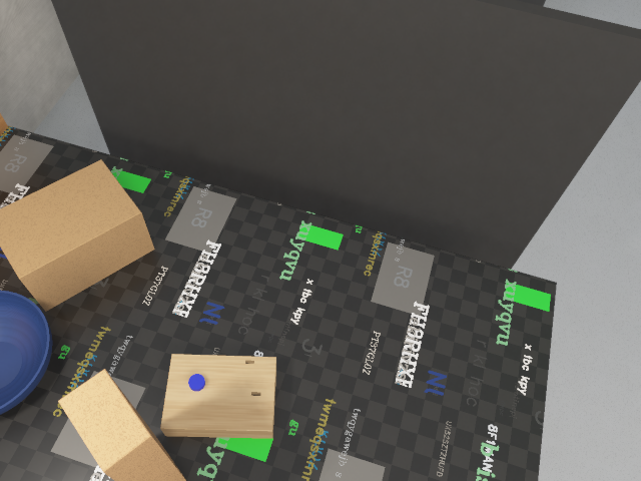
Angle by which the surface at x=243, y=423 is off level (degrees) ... 0°
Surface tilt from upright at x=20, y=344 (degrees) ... 69°
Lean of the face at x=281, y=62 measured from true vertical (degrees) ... 0°
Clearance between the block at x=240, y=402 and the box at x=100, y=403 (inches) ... 0.3 in
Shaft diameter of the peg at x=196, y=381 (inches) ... 0.7 in
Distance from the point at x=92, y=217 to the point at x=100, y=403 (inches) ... 12.8 in
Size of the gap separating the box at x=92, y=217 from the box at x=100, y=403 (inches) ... 8.9 in
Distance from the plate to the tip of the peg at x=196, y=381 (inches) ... 0.3 in
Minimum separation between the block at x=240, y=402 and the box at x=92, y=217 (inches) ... 6.5 in
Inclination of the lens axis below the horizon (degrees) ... 58°
